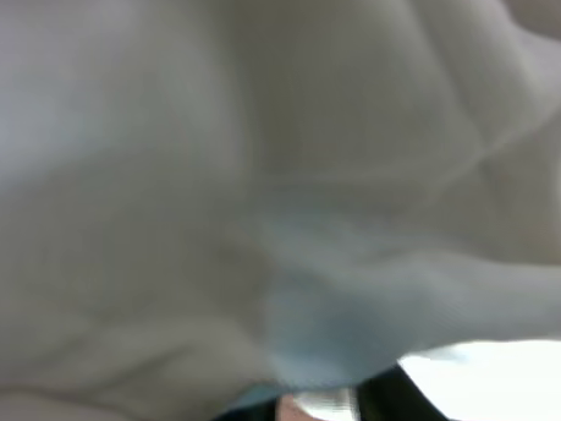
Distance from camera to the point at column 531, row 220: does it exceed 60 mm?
yes
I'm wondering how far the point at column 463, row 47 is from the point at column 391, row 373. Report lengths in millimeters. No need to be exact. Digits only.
69
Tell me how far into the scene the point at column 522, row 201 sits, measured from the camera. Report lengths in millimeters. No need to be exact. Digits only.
99
